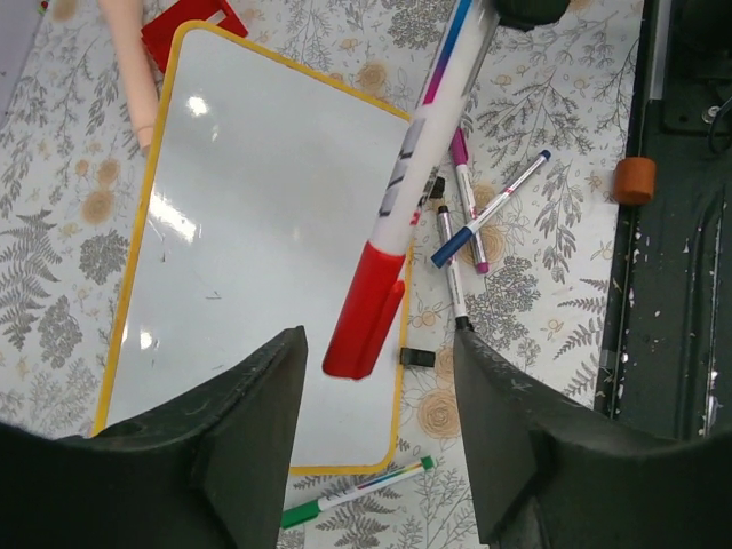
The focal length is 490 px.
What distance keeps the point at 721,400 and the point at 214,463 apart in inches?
15.74

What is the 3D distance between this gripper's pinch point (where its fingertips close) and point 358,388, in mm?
235

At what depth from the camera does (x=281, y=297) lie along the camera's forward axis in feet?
1.15

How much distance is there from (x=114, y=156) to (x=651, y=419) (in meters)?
0.58

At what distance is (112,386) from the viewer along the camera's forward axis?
28.7 centimetres

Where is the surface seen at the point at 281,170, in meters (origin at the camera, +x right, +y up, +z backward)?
(-0.061, 0.075, -0.361)

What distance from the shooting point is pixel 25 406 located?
0.51 metres

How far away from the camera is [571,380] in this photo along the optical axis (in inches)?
14.95

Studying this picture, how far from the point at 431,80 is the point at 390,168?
31.5cm

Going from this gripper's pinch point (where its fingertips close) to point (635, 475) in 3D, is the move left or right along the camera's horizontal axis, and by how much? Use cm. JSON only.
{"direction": "right", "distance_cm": 2.0}

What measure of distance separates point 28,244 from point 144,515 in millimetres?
619

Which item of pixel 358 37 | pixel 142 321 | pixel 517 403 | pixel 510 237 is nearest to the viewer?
pixel 517 403

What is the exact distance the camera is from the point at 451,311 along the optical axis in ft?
1.37

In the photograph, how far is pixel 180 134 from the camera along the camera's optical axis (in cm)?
32.5

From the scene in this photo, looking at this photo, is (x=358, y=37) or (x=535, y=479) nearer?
(x=535, y=479)

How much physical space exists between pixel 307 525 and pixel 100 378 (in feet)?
0.83

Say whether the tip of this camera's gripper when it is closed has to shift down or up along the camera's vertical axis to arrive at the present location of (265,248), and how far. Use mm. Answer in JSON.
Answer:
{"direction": "up", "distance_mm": 38}

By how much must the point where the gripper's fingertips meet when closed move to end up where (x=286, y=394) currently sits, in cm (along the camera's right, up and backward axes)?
(-2.2, -0.8, 3.2)

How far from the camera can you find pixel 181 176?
1.056 feet

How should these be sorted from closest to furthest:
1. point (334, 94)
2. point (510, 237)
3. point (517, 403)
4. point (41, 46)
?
point (517, 403), point (334, 94), point (510, 237), point (41, 46)

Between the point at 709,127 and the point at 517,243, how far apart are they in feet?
0.59

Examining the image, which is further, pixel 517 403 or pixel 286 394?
pixel 286 394

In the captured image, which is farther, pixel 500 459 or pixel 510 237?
pixel 510 237

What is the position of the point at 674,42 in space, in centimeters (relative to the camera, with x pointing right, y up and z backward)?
(26.6, 20.0, -41.3)

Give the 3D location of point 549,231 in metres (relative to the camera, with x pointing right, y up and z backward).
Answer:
(0.156, 0.036, -0.411)

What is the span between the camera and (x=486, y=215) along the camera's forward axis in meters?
0.41

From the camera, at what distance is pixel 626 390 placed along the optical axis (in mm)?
366
